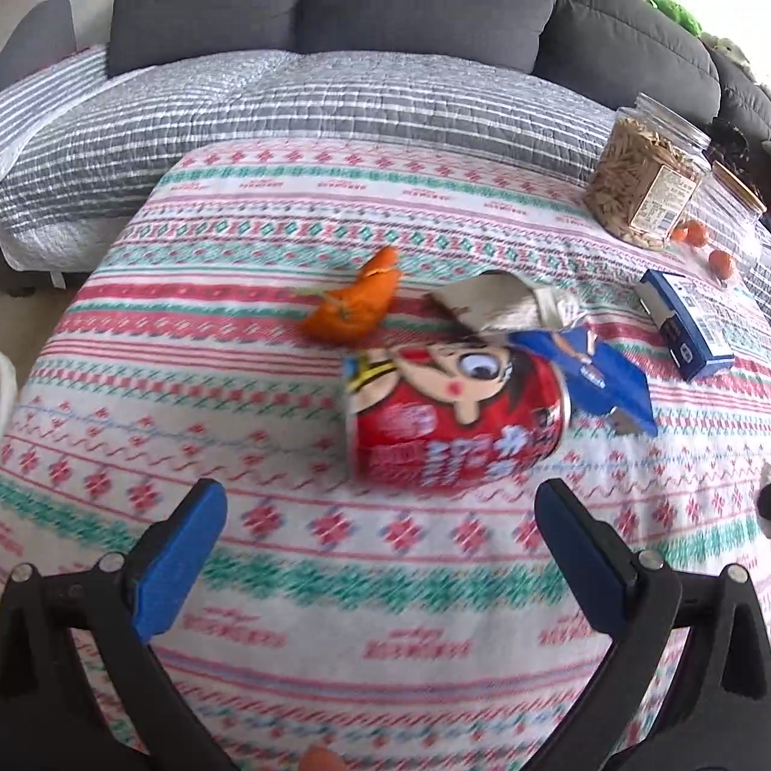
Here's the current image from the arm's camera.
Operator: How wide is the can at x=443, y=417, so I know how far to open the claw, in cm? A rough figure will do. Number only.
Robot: 5
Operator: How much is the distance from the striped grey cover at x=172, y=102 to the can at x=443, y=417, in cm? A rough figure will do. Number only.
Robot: 52
